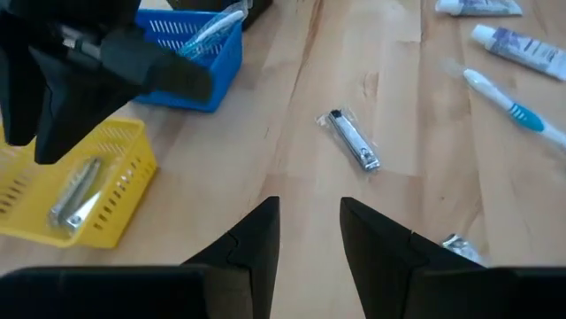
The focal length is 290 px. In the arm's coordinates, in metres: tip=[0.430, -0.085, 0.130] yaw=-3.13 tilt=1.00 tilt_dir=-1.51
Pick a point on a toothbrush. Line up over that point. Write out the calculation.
Toothbrush: at (527, 119)
Spot straight below the gripper: (314, 292)
Offset right in the image ~ 0.204 m
Offset up in the image ~ 0.138 m
Image right, in the arm's axes = (cos(yaw), sin(yaw)) = (cos(-3.13), sin(-3.13)) = (-1.000, -0.012)
Image up, in the arm's axes = (-sin(yaw), cos(yaw)) = (0.012, -1.000)
Move = offset right * image right + offset up * image up = 0.204 * (-1.000, -0.012) + 0.138 * (0.012, -1.000) = (-0.202, -0.140) m
Target = tip + move = (0.430, -0.085) + (-0.202, -0.140) = (0.228, -0.225) m
Length of the move = sqrt((-0.202)**2 + (-0.140)**2) = 0.246 m
Lined up to begin with (within 0.02 m)? 0.246 >= 0.02, so no
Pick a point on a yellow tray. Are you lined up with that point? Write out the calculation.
Yellow tray: at (34, 182)
Spot straight below the gripper: (314, 292)
Offset right in the image ~ -0.283 m
Offset up in the image ~ 0.109 m
Image right, in the arm's axes = (cos(yaw), sin(yaw)) = (cos(-3.13), sin(-3.13)) = (-1.000, -0.012)
Image up, in the arm's axes = (-sin(yaw), cos(yaw)) = (0.012, -1.000)
Move = offset right * image right + offset up * image up = -0.283 * (-1.000, -0.012) + 0.109 * (0.012, -1.000) = (0.284, -0.106) m
Target = tip + move = (0.430, -0.085) + (0.284, -0.106) = (0.714, -0.191) m
Length of the move = sqrt(0.284**2 + (-0.106)**2) = 0.303 m
Lined up (within 0.02 m)? 0.303 >= 0.02, so no
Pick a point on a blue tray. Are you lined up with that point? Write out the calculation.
Blue tray: at (170, 26)
Spot straight below the gripper: (314, 292)
Offset right in the image ~ -0.162 m
Offset up in the image ~ 0.301 m
Image right, in the arm's axes = (cos(yaw), sin(yaw)) = (cos(-3.13), sin(-3.13)) = (-1.000, -0.012)
Image up, in the arm's axes = (-sin(yaw), cos(yaw)) = (0.012, -1.000)
Move = offset right * image right + offset up * image up = -0.162 * (-1.000, -0.012) + 0.301 * (0.012, -1.000) = (0.166, -0.299) m
Target = tip + move = (0.430, -0.085) + (0.166, -0.299) = (0.596, -0.384) m
Length of the move = sqrt(0.166**2 + (-0.299)**2) = 0.342 m
Lined up (within 0.02 m)? 0.342 >= 0.02, so no
